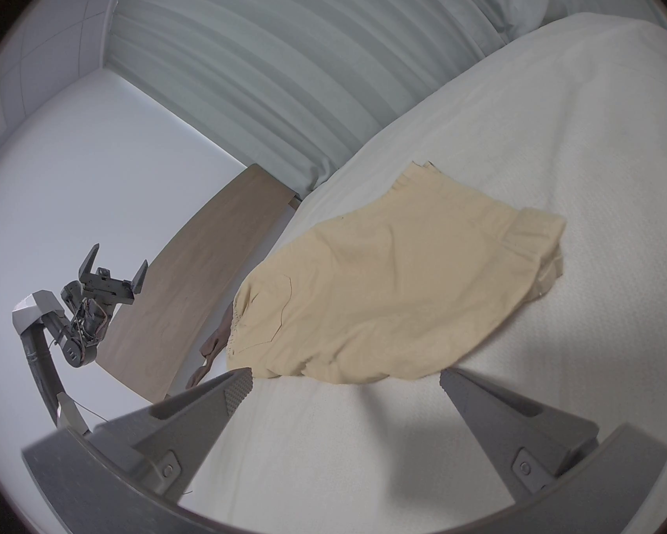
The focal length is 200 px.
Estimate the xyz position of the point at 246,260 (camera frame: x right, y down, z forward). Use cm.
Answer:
(-49.8, -3.8, 112.0)

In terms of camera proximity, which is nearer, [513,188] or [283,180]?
[513,188]

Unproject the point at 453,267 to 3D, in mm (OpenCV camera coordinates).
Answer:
(79, 0, 121)

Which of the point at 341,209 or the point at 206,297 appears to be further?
the point at 206,297

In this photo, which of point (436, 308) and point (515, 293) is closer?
point (515, 293)

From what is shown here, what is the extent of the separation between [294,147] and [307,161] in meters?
0.121

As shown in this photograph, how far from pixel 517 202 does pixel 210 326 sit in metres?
1.130

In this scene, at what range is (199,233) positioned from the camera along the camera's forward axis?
3.259ft

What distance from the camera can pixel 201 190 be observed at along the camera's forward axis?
3.661 ft

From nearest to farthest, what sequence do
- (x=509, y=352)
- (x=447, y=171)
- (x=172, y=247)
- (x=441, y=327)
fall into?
1. (x=509, y=352)
2. (x=441, y=327)
3. (x=447, y=171)
4. (x=172, y=247)

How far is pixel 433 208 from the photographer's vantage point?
0.174 m

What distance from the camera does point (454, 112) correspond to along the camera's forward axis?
0.306 metres

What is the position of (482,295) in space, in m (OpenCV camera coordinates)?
(0.078, 0.015, 0.090)

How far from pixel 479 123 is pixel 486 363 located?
31.4 cm

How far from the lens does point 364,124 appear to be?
3.074 ft

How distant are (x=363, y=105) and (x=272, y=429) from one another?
1228 millimetres

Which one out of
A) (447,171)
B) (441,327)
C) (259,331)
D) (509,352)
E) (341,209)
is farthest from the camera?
(341,209)

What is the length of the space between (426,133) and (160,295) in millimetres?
1186

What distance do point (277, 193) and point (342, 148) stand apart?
53.9 cm

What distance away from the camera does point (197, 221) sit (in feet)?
3.299

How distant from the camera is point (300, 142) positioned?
1.136m

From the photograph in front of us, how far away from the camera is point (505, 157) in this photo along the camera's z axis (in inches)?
5.32

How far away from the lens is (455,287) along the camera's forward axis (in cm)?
11.2
